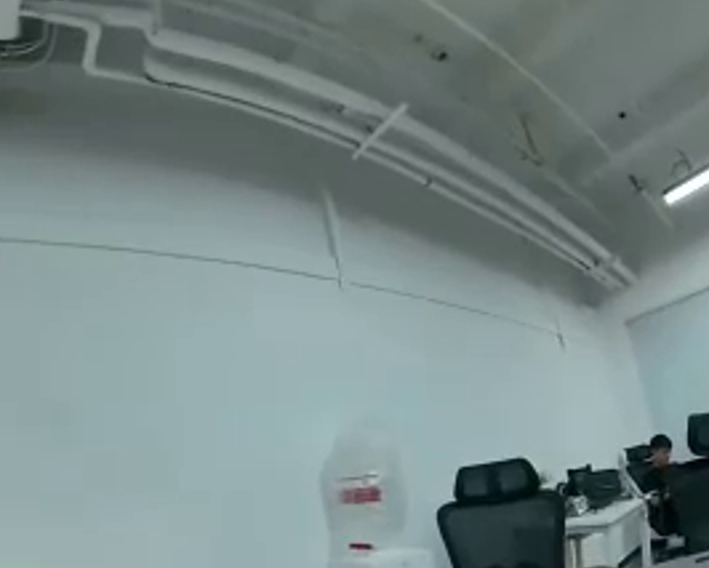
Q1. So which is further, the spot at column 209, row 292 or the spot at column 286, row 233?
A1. The spot at column 286, row 233.

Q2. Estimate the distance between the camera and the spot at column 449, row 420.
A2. 2.15 m.

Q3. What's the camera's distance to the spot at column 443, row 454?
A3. 2.01 m.

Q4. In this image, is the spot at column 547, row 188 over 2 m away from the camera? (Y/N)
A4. Y.

